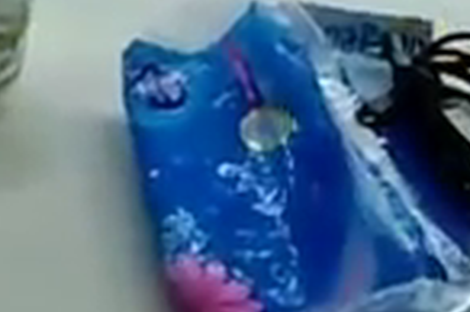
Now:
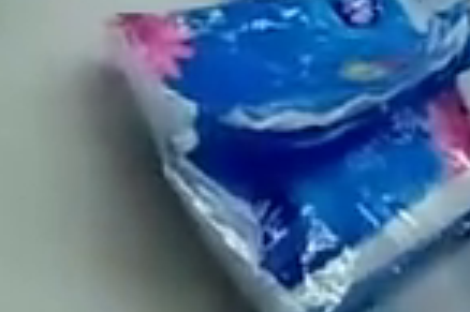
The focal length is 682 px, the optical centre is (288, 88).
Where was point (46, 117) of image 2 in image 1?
[95, 238]
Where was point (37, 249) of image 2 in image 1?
out of view
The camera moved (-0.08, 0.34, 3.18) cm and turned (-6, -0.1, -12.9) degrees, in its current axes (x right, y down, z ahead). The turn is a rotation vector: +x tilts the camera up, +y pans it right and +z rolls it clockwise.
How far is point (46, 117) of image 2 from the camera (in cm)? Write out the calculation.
Match in image 1: (95, 238)
Lens distortion: too large to triangulate
Depth by eye ≈ 19.4 cm
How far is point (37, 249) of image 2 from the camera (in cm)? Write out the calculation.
Match in image 1: out of view, so can't triangulate
Depth by eye ≈ 16.8 cm
